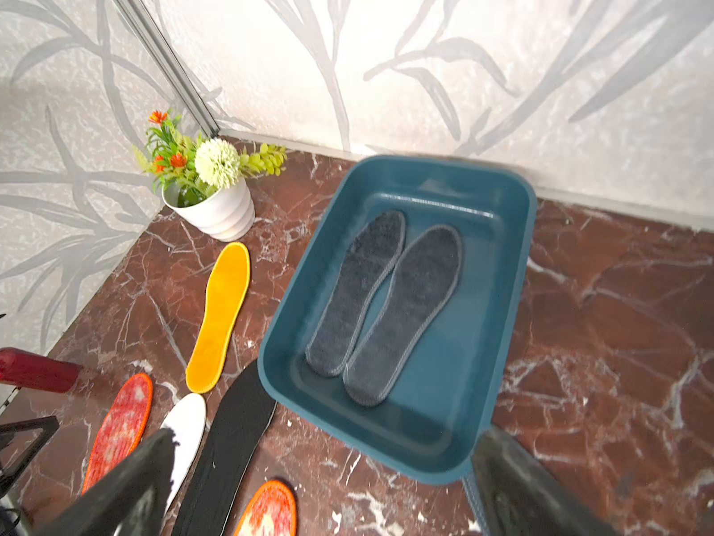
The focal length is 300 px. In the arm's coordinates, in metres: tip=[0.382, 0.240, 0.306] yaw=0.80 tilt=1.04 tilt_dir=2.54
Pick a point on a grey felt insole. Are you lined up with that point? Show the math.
Grey felt insole: pixel (375, 250)
Spot straight below the gripper: (390, 459)
Error right in the image ~ 0.001 m
Error up in the image ~ 0.250 m
Image right, in the arm's axes = (cos(yaw), sin(yaw)) = (cos(0.80), sin(0.80)) = (0.697, 0.717)
Image up, in the arm's axes = (-sin(yaw), cos(yaw)) = (-0.717, 0.697)
Move = error right * image right + error up * image up = 0.001 * (0.697, 0.717) + 0.250 * (-0.717, 0.697) = (-0.179, 0.175) m
Goal = tip + move = (0.382, 0.240) + (-0.179, 0.175) = (0.203, 0.415) m
Length of the move = sqrt((-0.179)**2 + 0.175**2) = 0.250 m
Lined up (within 0.02 m)? 0.250 >= 0.02, so no
